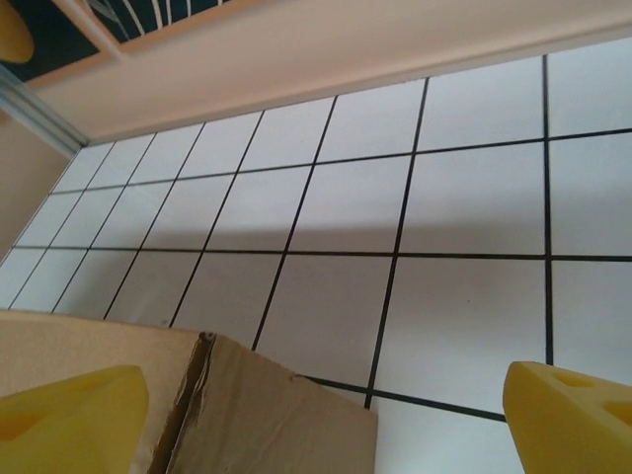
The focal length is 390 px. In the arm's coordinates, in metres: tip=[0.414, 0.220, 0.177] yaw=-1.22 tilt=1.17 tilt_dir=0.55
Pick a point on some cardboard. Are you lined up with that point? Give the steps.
Cardboard: at (229, 412)
Where the gripper would land, going straight down: (450, 471)
Offset right in the picture ≈ -0.039 m
Offset up in the picture ≈ 0.001 m
Picture right, in the arm's axes = (cos(yaw), sin(yaw)) = (cos(-1.22), sin(-1.22)) = (0.344, -0.939)
Picture up, in the arm's axes = (-sin(yaw), cos(yaw)) = (0.939, 0.344)
Move = offset right * picture right + offset up * picture up = -0.039 * (0.344, -0.939) + 0.001 * (0.939, 0.344) = (-0.012, 0.037) m
Goal = tip + move = (0.414, 0.220) + (-0.012, 0.037) = (0.402, 0.257) m
Length of the move = sqrt((-0.012)^2 + 0.037^2) = 0.039 m
Lined up (within 0.02 m)? 0.039 >= 0.02, so no
